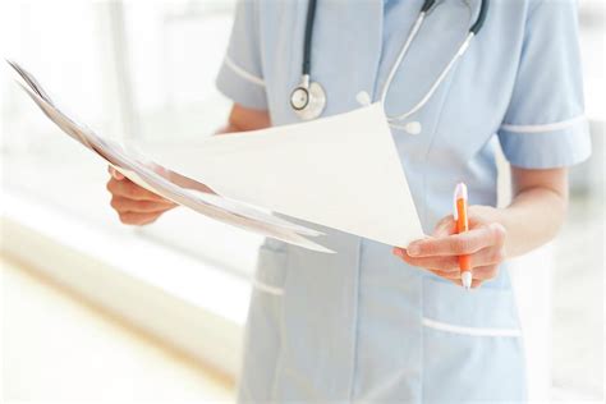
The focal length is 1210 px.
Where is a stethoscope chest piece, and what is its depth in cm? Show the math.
Location: (308, 100)
Endpoints: (307, 119), (308, 79)
Size in pixels = sqrt((308 - 307)^2 + (119 - 79)^2) = 40 px
True size ≈ 5.7 cm
Depth = focal length * true size / size in pixels = 1210 * 5.7 / 40 = 172.4 cm
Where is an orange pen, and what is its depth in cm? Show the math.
Location: (462, 229)
Endpoints: (459, 183), (468, 289)
Size in pixels = sqrt((468 - 459)^2 + (289 - 183)^2) = 106 px
True size ≈ 13.3 cm
Depth = focal length * true size / size in pixels = 1210 * 13.3 / 106 = 151.8 cm
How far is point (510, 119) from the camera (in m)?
1.769
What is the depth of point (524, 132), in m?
1.760
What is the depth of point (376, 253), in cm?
178.7
